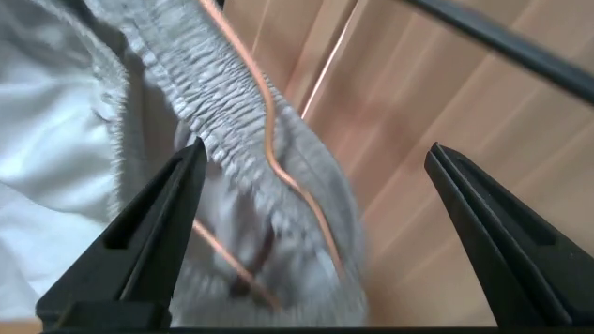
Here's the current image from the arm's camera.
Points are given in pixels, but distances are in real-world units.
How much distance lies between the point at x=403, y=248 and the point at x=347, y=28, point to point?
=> 528 mm
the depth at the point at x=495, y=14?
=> 463 mm
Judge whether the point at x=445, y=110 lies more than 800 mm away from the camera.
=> no
